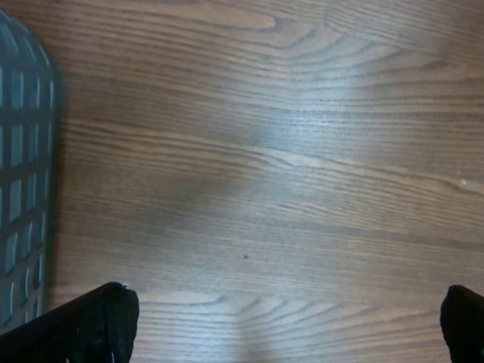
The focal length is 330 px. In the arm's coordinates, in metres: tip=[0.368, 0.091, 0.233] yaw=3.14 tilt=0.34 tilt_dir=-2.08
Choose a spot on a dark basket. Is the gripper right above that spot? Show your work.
Dark basket: pixel (4, 151)
Where the gripper would land: (245, 176)
Offset right in the picture ≈ -0.150 m
Offset up in the picture ≈ 0.034 m
Picture right, in the arm's axes = (cos(yaw), sin(yaw)) = (cos(3.14), sin(3.14)) = (-1.000, 0.002)
Picture up, in the arm's axes = (-sin(yaw), cos(yaw)) = (-0.002, -1.000)
Move = offset right * picture right + offset up * picture up = -0.150 * (-1.000, 0.002) + 0.034 * (-0.002, -1.000) = (0.150, -0.034) m
New position = tip + move = (0.368, 0.091) + (0.150, -0.034) = (0.518, 0.057) m
Distance to move = sqrt(0.150^2 + (-0.034)^2) = 0.154 m
Lined up (within 0.02 m)? 0.154 >= 0.02, so no
